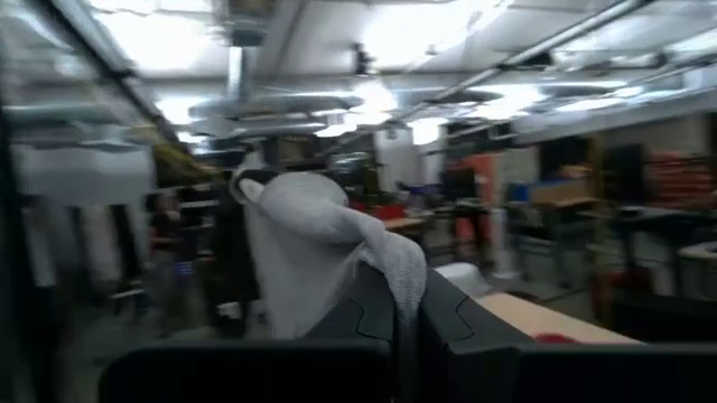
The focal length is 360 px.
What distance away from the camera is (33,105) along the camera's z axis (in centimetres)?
363.0

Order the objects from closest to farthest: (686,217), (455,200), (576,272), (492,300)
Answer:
(492,300)
(686,217)
(576,272)
(455,200)

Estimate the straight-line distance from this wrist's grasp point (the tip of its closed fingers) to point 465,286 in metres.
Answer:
2.881

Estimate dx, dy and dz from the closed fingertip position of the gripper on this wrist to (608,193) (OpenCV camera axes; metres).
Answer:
(2.150, -0.109, 3.032)

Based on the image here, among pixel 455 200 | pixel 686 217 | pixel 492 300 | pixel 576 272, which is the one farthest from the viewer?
pixel 455 200

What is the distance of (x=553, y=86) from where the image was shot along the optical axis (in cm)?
460.1

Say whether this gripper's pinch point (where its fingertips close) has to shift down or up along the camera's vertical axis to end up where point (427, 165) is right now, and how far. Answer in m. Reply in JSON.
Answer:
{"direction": "up", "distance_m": 0.547}

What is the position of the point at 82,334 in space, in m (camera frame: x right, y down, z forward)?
(-2.450, 1.150, 3.162)

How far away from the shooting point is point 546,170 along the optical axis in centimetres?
392.6

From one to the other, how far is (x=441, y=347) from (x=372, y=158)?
16.668 ft

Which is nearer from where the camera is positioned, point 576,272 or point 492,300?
point 492,300

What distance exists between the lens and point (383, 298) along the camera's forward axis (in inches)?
2.93

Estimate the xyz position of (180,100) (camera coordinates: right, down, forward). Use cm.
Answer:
(-207.1, -118.9, 415.7)

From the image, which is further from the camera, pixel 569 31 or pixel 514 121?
pixel 514 121

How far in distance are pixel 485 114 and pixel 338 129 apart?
6.548 ft

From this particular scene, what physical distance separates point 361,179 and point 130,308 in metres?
3.065

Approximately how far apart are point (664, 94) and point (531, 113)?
1469 millimetres

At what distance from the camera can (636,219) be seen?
2750 millimetres

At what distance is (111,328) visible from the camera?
3.212 metres

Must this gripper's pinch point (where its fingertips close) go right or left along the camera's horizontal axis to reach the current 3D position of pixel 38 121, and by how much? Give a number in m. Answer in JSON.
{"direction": "left", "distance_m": 3.367}

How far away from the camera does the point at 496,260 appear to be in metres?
3.700

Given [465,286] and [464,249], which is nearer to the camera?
[465,286]

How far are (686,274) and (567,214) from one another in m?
1.289

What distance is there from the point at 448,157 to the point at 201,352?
509.5 centimetres

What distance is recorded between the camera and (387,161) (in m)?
5.074

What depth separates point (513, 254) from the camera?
3.706 m

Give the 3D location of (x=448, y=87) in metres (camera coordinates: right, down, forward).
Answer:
(1.145, -1.509, 4.735)
